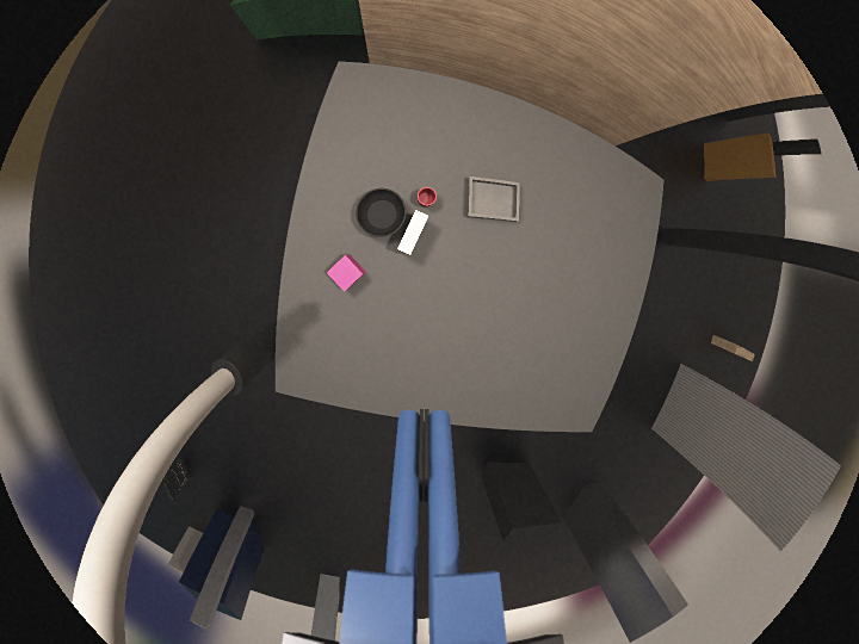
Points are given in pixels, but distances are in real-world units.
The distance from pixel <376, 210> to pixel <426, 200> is 3 inches.
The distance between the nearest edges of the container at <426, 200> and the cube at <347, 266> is 6 inches.
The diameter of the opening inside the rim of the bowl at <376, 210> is 3 inches.
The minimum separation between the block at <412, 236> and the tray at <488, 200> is 3 inches.
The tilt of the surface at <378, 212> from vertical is 90 deg.
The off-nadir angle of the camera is 16 deg.
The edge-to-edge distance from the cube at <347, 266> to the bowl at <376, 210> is 2 inches.
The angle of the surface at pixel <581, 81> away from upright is 0 deg.
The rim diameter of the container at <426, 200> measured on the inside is 1 inch.
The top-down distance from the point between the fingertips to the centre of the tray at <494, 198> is 9 inches.
